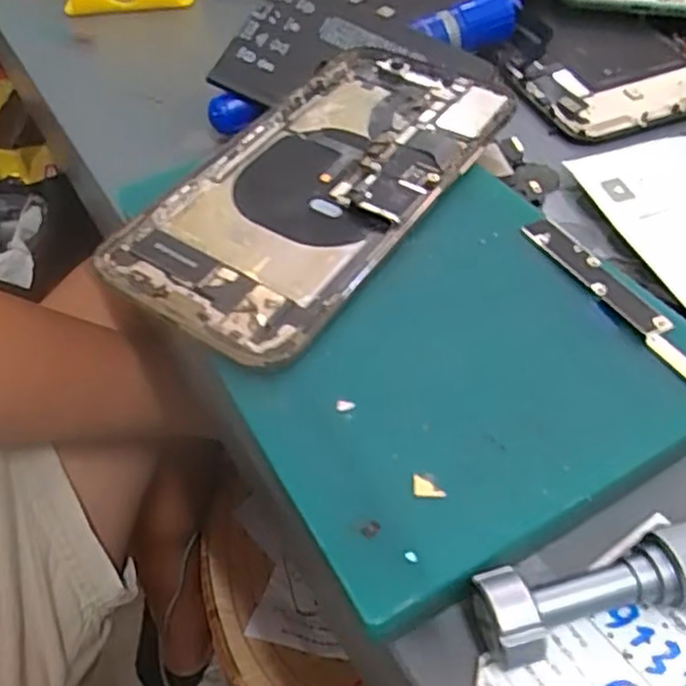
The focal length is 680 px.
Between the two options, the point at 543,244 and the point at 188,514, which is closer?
the point at 543,244

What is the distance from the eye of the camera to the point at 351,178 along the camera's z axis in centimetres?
21.5

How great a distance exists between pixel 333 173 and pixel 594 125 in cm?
10.6

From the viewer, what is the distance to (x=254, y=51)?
0.260m

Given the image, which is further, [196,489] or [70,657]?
[196,489]

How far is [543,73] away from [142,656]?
0.809 meters

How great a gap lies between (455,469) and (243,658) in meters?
0.509

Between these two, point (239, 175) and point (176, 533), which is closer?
point (239, 175)

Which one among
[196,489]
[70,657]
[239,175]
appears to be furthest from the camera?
[196,489]

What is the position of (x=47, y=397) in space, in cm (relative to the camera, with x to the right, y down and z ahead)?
(-16.8, 3.1, 38.6)

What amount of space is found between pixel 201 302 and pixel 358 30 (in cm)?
14.3

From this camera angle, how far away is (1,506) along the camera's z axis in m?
0.409

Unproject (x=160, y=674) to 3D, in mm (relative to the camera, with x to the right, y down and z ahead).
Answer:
(-214, 387, 805)

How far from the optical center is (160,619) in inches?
29.24

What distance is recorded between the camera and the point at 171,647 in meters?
0.764

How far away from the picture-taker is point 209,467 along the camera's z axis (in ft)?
2.043

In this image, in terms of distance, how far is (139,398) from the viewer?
43.2cm

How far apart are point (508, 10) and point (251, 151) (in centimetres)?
13.3

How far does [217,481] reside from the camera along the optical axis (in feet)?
2.107

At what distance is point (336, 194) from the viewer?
8.31 inches

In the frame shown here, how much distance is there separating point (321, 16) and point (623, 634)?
0.235m

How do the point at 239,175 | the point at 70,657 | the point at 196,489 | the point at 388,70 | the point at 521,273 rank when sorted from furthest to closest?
the point at 196,489, the point at 70,657, the point at 388,70, the point at 239,175, the point at 521,273

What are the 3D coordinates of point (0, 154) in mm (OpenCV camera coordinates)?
(-443, -244, 863)
